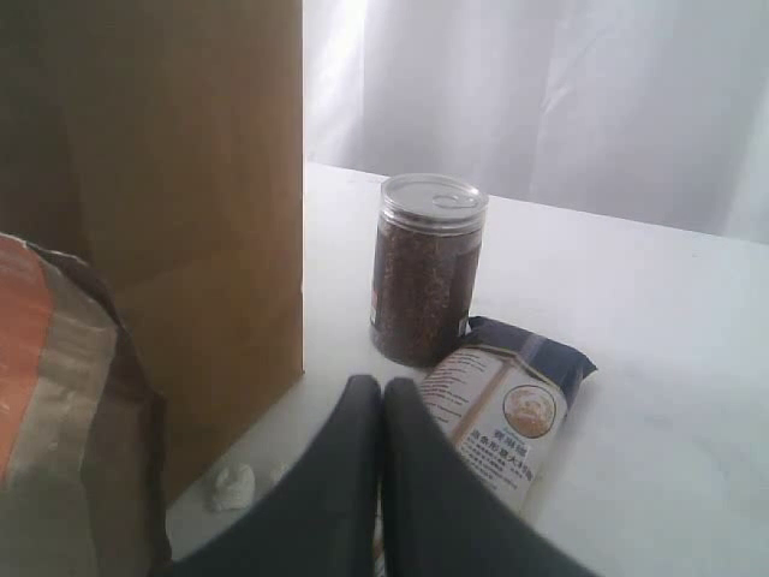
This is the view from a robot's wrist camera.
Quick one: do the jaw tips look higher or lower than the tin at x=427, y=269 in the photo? Lower.
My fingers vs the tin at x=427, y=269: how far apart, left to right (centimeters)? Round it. Right 3 cm.
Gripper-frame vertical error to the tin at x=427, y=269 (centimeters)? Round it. Down 7 cm.
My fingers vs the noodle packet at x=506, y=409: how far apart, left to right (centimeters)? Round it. Right 8 cm.
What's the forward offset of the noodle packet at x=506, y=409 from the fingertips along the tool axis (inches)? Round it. 8 in.
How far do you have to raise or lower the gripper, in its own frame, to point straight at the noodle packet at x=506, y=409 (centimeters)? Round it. Down 13 cm.
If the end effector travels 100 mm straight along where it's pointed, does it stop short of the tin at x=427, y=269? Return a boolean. True
